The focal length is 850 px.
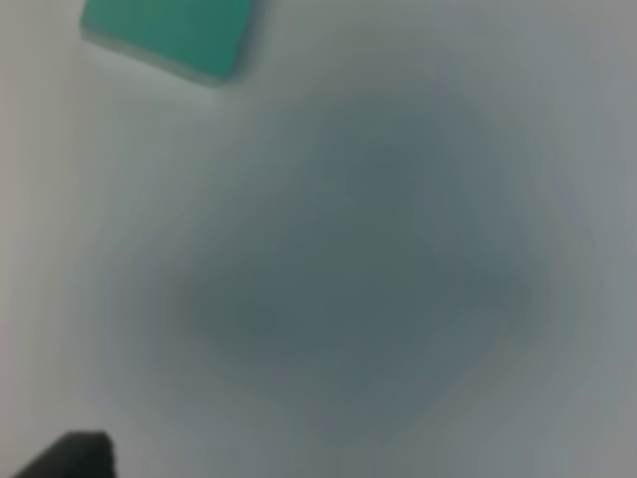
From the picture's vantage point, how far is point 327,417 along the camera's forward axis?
29.9 cm

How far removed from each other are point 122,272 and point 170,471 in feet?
0.225

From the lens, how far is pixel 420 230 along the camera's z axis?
0.986 ft

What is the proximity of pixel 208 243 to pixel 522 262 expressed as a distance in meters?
0.115

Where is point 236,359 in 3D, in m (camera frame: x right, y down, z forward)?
(-0.028, 0.041, 0.287)

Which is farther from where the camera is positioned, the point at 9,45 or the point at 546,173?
the point at 546,173

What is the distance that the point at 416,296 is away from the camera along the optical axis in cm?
30.3

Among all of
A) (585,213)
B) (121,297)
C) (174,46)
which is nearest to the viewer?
(174,46)

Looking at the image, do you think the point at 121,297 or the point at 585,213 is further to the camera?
the point at 585,213

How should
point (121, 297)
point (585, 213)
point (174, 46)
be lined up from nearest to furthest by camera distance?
point (174, 46), point (121, 297), point (585, 213)

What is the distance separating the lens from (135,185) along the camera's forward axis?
27.3 centimetres

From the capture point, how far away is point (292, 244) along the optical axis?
288 millimetres

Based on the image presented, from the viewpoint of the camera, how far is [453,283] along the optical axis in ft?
1.005

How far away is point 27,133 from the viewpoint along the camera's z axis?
10.36 inches

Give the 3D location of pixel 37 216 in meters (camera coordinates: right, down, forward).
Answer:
(-0.086, -0.007, 0.266)

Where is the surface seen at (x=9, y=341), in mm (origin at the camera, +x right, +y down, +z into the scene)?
(-95, 32, 267)

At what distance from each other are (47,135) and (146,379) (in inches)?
3.27

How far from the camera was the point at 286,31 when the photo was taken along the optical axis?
281mm

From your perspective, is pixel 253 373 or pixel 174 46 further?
pixel 253 373

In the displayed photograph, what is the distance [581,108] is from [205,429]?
17.6 cm

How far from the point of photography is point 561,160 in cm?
31.2

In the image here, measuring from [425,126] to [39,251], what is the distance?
134mm

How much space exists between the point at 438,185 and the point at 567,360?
86 mm
